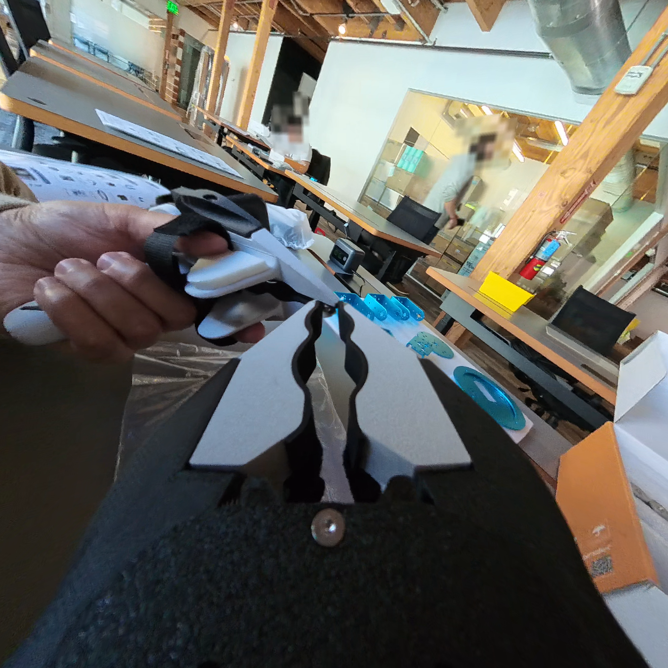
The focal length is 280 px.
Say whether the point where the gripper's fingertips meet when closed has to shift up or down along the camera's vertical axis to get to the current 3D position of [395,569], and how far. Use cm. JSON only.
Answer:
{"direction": "down", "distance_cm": 5.3}

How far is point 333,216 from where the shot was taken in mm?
1901

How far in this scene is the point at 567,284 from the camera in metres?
4.322

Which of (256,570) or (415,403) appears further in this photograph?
(415,403)

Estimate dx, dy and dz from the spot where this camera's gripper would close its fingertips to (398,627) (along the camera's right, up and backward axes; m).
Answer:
(0.010, -0.056, 0.113)

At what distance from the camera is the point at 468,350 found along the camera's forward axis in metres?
3.003

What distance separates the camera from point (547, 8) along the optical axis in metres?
1.989

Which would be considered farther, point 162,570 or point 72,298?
point 72,298

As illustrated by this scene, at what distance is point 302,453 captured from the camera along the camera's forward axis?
0.242ft

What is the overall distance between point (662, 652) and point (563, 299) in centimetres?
559.1

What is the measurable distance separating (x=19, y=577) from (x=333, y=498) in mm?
169

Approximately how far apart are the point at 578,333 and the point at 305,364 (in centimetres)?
226.7

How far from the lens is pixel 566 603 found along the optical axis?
0.044 metres

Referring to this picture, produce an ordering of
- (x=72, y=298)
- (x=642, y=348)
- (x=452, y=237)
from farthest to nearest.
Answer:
(x=452, y=237) > (x=642, y=348) > (x=72, y=298)

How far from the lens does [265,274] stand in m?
0.154

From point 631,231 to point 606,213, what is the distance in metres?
2.281

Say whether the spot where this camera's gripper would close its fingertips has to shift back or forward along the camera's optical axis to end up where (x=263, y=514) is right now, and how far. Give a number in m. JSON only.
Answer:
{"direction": "back", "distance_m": 0.101}

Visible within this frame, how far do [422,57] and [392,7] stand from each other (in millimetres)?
796

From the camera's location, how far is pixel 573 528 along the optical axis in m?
0.259

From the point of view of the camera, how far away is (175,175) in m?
0.954

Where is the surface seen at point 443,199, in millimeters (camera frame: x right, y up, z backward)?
(1699, 2082, -4352)

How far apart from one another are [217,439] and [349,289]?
1.902 ft

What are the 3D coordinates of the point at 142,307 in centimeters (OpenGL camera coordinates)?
(-10.9, 1.5, -15.9)

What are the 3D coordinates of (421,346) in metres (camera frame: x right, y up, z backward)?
(0.144, -0.021, -0.461)

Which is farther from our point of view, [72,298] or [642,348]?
[642,348]

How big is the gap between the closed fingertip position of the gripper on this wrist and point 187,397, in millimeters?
163

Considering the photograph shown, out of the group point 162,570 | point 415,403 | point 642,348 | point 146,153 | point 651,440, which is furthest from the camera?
point 146,153
